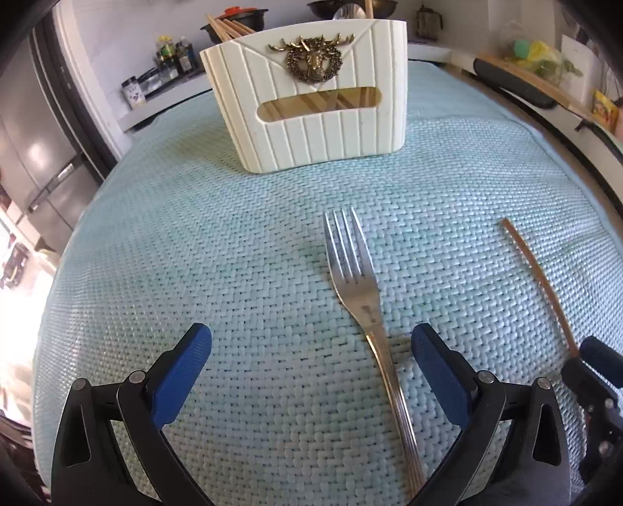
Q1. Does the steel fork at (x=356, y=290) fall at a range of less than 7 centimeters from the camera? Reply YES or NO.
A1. NO

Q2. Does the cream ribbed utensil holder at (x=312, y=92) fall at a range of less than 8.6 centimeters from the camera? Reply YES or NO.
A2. NO

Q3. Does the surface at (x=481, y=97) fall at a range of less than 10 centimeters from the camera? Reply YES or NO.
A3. NO

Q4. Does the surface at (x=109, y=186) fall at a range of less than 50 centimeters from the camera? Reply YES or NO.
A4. YES

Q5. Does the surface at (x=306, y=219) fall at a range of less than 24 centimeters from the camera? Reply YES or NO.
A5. YES

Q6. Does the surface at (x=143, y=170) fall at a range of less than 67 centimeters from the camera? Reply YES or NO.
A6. YES

